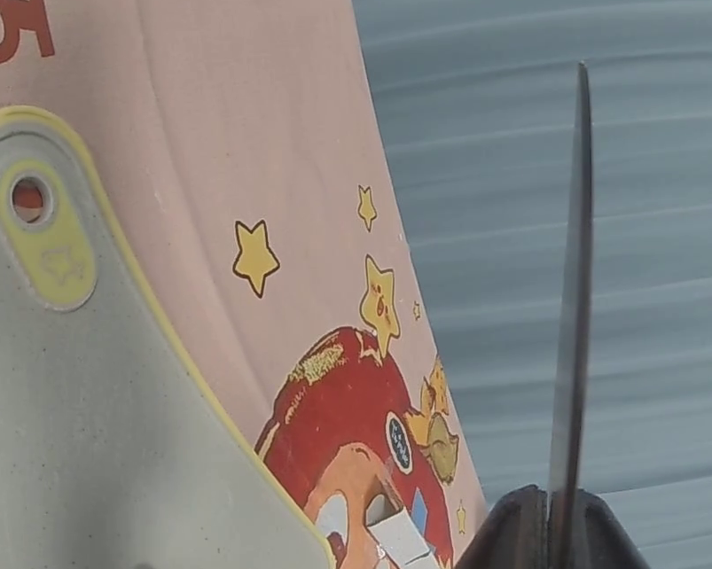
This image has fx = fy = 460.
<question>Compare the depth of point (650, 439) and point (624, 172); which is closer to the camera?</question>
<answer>Pretty sure it's point (624, 172).</answer>
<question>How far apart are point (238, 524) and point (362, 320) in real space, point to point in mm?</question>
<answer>Estimated: 184 mm.</answer>
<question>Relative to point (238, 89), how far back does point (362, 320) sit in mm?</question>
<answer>The gap is 119 mm.</answer>
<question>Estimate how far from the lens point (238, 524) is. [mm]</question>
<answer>About 194 mm.</answer>
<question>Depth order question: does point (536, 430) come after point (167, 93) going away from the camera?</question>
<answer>Yes.</answer>
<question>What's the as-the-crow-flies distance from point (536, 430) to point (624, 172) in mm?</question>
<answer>Looks like 783 mm.</answer>
